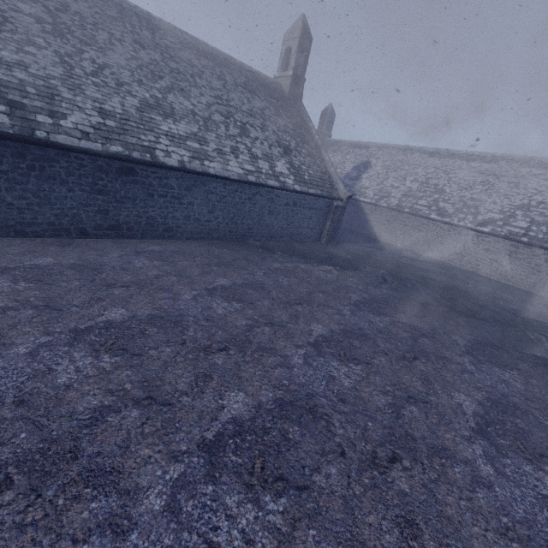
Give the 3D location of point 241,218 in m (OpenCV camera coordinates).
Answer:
(-1.58, -2.64, 13.11)

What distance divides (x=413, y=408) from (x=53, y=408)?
5.72 m

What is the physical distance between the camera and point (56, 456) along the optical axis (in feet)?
10.0

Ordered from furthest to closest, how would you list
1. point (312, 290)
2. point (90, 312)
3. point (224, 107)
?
point (224, 107), point (312, 290), point (90, 312)

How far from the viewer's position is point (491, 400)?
583cm

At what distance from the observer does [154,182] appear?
10.0 m

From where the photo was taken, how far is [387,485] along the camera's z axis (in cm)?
358

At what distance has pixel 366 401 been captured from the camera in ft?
16.3

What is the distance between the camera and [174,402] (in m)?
4.05

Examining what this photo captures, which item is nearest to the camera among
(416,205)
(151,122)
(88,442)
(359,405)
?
(88,442)

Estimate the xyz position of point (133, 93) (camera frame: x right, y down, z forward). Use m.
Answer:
(-5.29, -6.77, 10.29)

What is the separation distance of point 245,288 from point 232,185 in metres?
5.78

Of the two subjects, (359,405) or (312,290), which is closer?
(359,405)

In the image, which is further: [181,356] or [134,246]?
[134,246]

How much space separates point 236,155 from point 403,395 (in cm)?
1145

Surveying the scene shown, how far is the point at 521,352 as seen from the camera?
27.8 feet

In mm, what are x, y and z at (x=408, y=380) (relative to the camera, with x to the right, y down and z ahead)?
(2850, 2268, 5828)

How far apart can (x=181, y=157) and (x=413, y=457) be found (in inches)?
437

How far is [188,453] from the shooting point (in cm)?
341

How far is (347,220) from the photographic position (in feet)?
89.2

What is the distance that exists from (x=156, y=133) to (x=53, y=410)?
979 centimetres

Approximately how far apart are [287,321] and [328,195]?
1126 centimetres

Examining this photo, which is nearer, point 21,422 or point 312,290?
point 21,422
